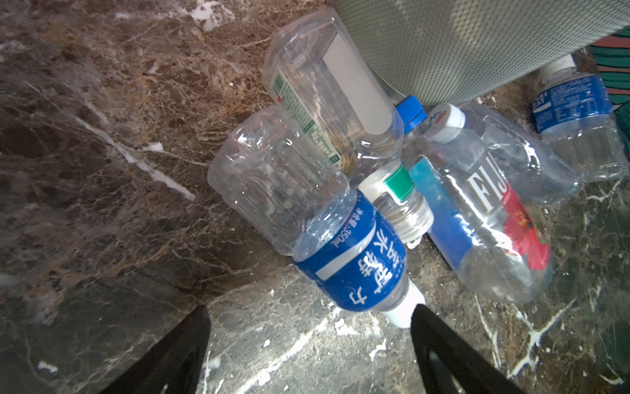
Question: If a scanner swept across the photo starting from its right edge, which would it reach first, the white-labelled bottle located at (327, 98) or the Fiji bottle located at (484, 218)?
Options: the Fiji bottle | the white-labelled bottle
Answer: the Fiji bottle

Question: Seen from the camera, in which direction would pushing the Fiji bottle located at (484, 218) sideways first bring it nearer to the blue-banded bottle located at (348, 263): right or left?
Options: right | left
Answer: left

